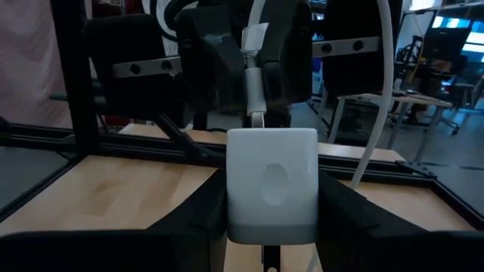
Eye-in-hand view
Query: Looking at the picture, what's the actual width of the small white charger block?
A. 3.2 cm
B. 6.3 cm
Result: A.
